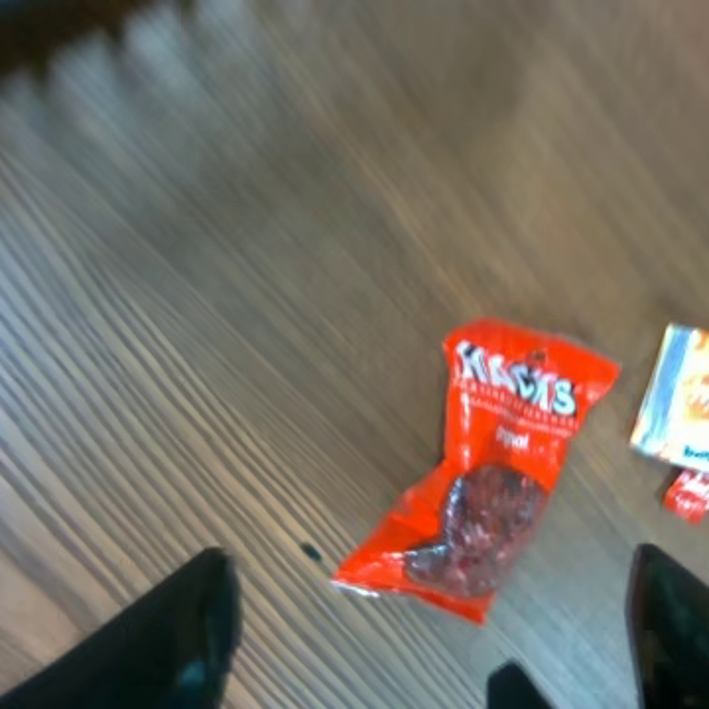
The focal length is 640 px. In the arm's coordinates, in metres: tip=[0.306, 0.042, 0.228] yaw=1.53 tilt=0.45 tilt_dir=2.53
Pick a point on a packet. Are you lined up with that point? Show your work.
Packet: at (440, 552)
Where the gripper would land: (314, 384)
Offset right in the image: about 0.053 m
Offset up in the image: about -0.074 m
Image right, in the arm's axes = (cos(yaw), sin(yaw)) = (cos(1.53), sin(1.53)) = (0.041, 0.999)
Image up, in the arm's axes = (-sin(yaw), cos(yaw)) = (-0.999, 0.041)
Move = offset right * image right + offset up * image up = 0.053 * (0.041, 0.999) + (-0.074) * (-0.999, 0.041) = (0.076, 0.050) m
New position = tip + move = (0.306, 0.042) + (0.076, 0.050) = (0.382, 0.092) m
Distance to move = sqrt(0.076^2 + 0.050^2) = 0.091 m
Lined up (within 0.02 m)? 0.091 >= 0.02, so no
